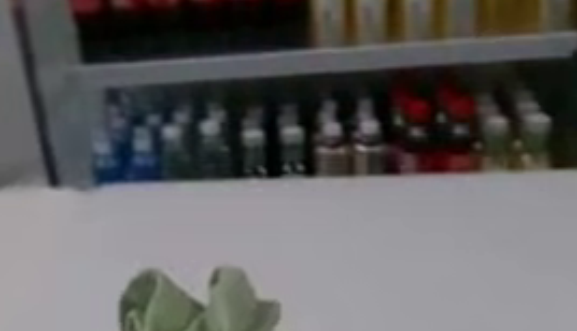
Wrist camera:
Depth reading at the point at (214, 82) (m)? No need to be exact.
1.5 m
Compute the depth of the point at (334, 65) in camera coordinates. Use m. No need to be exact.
1.3 m
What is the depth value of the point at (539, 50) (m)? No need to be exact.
1.3 m
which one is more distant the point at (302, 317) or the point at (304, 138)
the point at (304, 138)
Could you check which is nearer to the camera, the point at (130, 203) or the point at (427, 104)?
the point at (130, 203)
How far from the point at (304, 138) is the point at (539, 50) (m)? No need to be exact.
0.4 m
